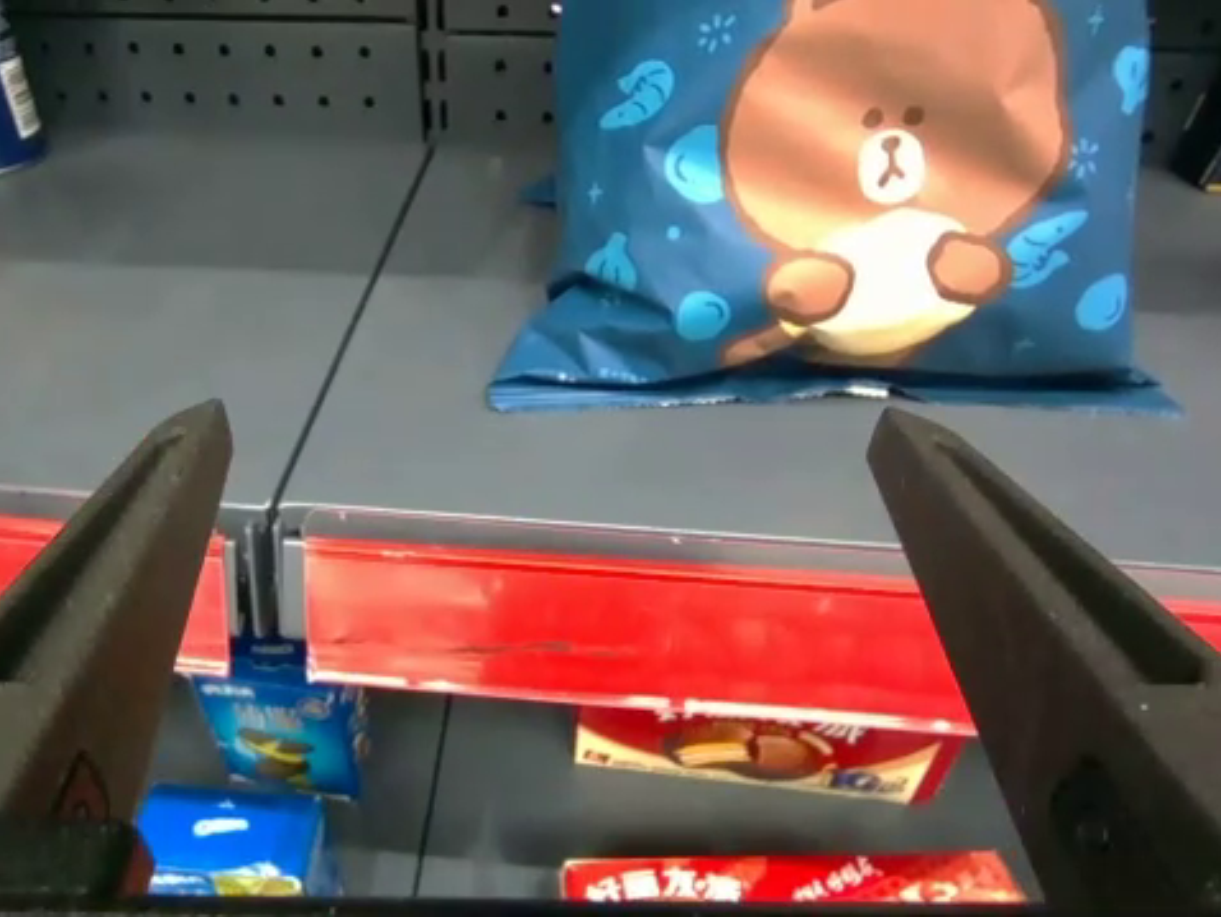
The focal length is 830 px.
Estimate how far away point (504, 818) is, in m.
0.578
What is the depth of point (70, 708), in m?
0.074
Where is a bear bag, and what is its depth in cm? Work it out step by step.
Location: (859, 205)
Edges: (560, 205), (1132, 205)
Size in the image = 1132 − 560 = 572 px
Physical size ≈ 15.7 cm
Distance from the camera = focal length × physical size / size in the image = 830 × 15.7 / 572 = 22.8 cm
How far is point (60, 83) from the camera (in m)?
0.440
